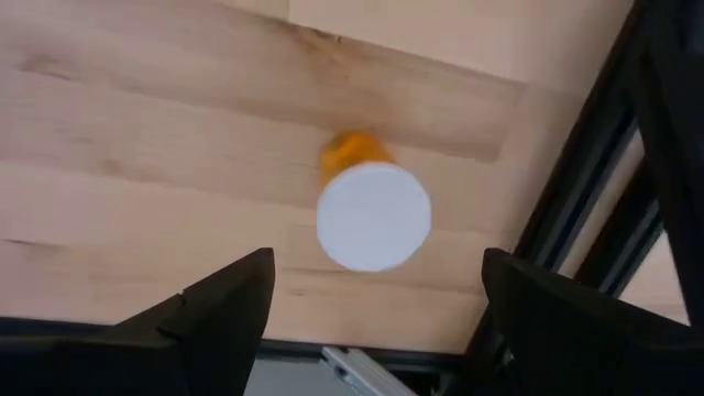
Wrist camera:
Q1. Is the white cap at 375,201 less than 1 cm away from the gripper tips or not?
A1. No

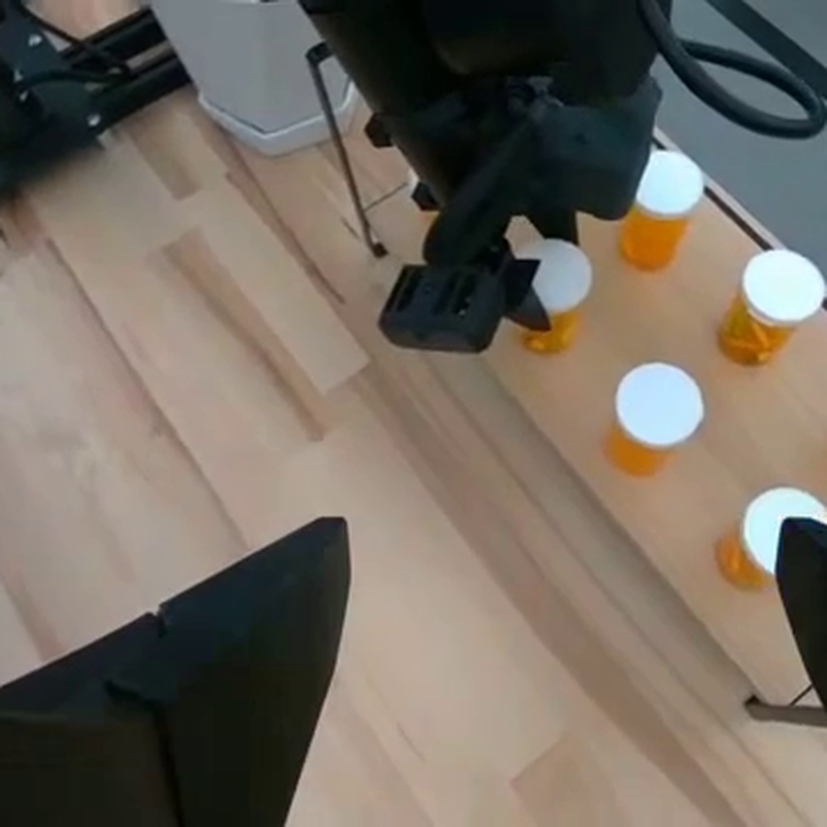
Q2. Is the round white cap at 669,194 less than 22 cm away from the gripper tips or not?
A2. No

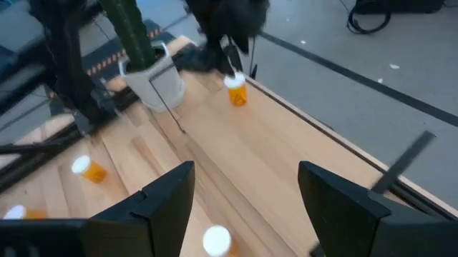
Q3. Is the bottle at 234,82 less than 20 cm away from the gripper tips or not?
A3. No

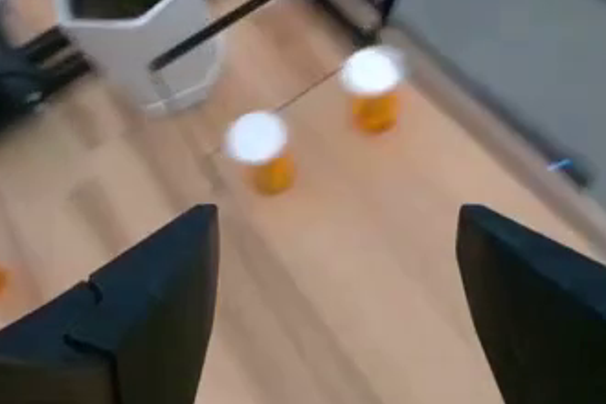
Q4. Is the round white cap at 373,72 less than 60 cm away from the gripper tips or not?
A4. Yes

